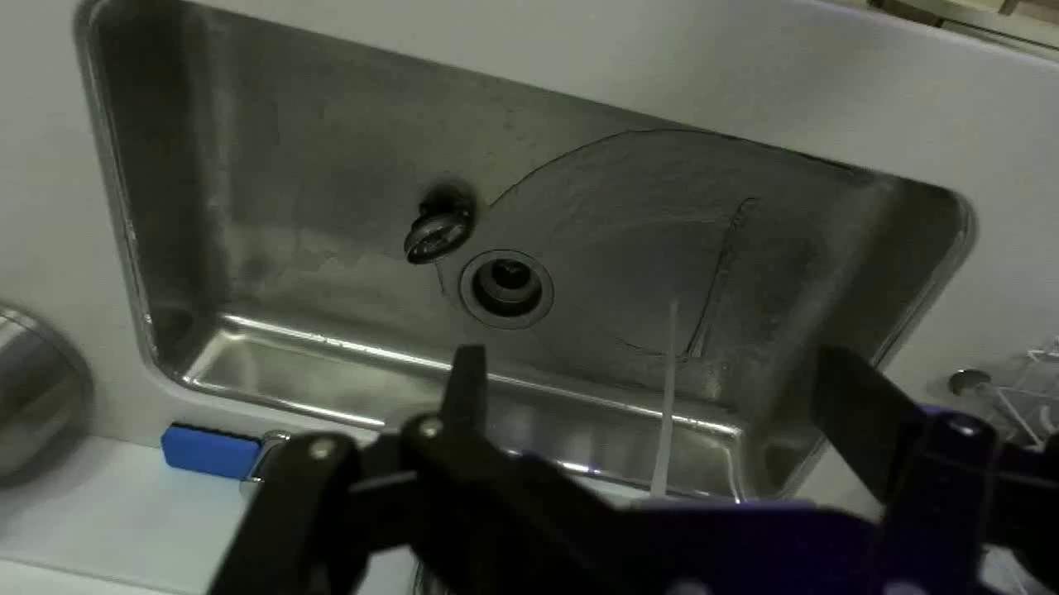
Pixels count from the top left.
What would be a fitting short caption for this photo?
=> Robot gripper over a metal sink
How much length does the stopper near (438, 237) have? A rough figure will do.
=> Around 10 centimeters.
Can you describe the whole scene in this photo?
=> A stainless steel sink set in a pale counter is seen from above, with water running into it in a thin stream. A small dark and metallic object sits in the basin close to the drain. Dark gripper parts fill the bottom of the view, and a blue item and a rounded metal object are on the counter at the left.
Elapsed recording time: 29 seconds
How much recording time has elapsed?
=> The elapsed recording time is 29 seconds.
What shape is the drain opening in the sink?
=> Round
